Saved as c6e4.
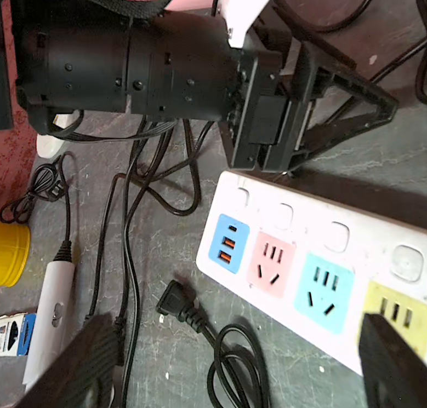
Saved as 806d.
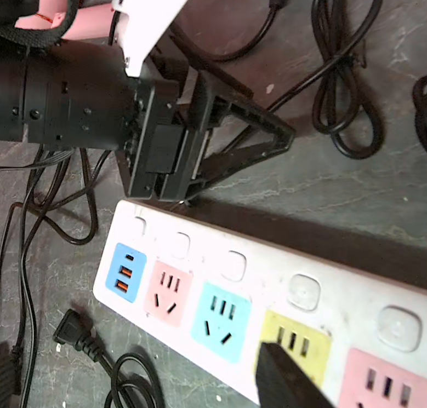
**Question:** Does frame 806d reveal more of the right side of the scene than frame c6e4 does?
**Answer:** yes

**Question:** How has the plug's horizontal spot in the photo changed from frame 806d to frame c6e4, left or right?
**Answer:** right

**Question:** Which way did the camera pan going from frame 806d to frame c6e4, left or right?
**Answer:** left

